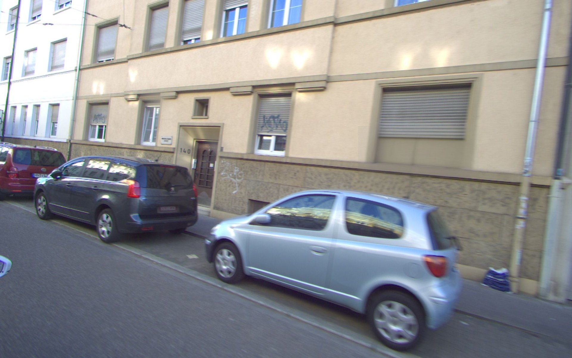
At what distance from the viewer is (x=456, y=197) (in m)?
5.91

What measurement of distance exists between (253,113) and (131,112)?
246 inches

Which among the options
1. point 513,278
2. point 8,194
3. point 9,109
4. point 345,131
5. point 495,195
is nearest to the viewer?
point 513,278

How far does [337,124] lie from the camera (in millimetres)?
7322

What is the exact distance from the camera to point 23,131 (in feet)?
59.7

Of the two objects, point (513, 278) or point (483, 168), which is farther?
point (483, 168)

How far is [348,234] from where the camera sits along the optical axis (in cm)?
339

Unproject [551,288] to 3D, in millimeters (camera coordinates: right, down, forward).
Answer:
(4567, 1683, 5082)

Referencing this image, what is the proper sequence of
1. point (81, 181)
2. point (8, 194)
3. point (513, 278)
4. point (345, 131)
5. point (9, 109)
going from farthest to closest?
point (9, 109) → point (8, 194) → point (345, 131) → point (81, 181) → point (513, 278)

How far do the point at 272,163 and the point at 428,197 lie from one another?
4.04 meters

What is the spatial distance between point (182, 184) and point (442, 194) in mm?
5402

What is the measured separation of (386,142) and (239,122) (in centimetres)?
439

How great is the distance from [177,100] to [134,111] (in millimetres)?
2562

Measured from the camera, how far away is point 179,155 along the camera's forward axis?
410 inches

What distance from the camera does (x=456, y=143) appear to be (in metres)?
6.34

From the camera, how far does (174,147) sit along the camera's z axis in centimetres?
1050

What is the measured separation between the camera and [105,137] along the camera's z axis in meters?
12.9

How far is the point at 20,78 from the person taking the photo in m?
18.1

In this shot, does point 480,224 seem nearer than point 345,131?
Yes

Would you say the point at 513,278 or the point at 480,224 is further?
the point at 480,224

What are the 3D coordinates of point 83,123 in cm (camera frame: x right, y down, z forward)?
(-967, -290, 1393)

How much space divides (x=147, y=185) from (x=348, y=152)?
449 cm

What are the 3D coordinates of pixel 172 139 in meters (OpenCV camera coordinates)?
(-4.10, -1.64, 10.55)
